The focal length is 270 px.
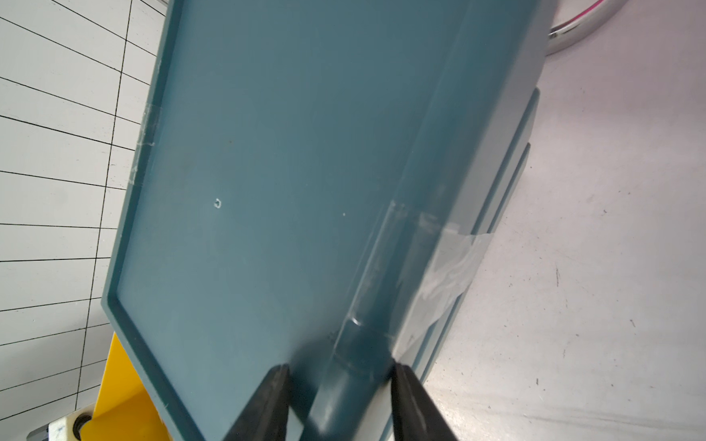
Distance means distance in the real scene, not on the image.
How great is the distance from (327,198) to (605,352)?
0.856 ft

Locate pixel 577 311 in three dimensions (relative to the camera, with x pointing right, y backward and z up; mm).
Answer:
(183, -226, -70)

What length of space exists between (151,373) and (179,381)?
0.069ft

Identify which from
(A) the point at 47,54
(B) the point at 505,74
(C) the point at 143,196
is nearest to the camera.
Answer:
(B) the point at 505,74

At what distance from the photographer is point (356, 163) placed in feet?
0.277

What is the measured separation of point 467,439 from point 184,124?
1.084 feet

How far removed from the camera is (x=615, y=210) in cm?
22.0

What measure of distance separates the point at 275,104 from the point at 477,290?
0.792 ft

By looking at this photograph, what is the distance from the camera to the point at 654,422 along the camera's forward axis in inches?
7.85

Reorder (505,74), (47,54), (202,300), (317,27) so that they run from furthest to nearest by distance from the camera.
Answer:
(47,54), (202,300), (317,27), (505,74)

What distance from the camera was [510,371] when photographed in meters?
0.243

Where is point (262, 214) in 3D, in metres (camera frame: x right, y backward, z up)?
(-0.036, -0.106, 0.002)

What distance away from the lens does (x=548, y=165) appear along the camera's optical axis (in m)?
0.245

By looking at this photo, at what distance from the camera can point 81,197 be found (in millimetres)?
522

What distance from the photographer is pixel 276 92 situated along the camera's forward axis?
0.344 ft

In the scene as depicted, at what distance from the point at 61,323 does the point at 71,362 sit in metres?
0.089

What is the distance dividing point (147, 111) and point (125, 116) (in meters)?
0.569

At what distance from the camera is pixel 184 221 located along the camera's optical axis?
13.3cm

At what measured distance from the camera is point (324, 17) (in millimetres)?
94

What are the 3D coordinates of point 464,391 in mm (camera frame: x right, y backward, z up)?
(107, -259, -154)

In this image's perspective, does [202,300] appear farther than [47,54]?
No

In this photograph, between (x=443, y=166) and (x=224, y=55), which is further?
(x=224, y=55)

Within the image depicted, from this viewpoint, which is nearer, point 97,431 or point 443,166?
point 443,166
